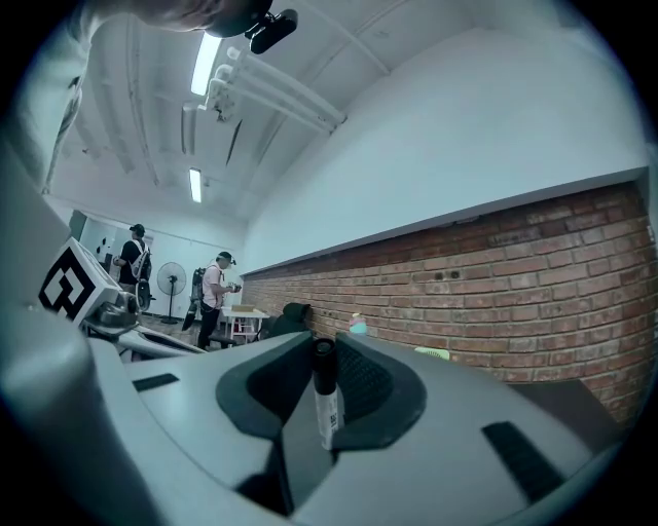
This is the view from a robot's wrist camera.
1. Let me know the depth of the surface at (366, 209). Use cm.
The surface at (366, 209) sits about 88.8 centimetres away.
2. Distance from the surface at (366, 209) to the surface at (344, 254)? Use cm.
Around 39.2 centimetres.
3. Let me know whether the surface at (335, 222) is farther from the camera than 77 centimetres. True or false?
true
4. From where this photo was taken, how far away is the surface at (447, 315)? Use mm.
Around 559 millimetres.
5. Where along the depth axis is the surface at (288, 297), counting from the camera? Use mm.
The surface at (288, 297) sits about 1756 millimetres away.
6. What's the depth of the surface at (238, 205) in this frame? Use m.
Depth: 3.872 metres.
